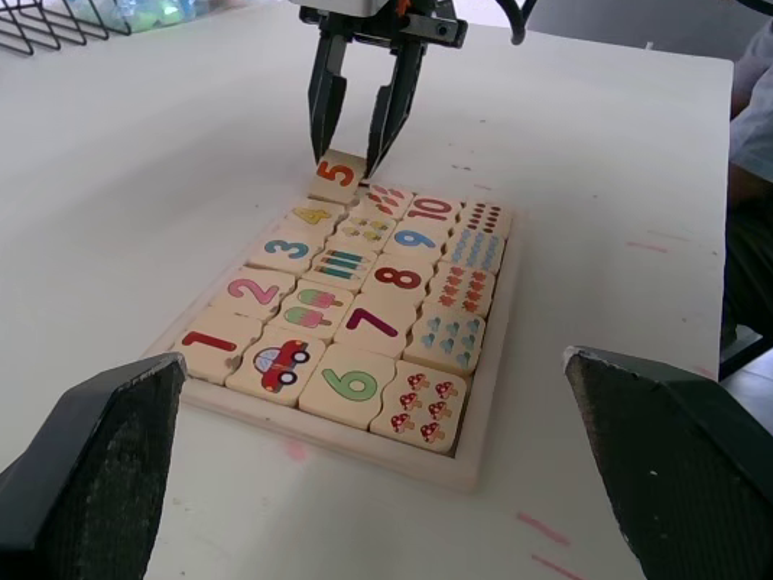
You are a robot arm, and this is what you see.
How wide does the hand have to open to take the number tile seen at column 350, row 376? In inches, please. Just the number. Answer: 1.0
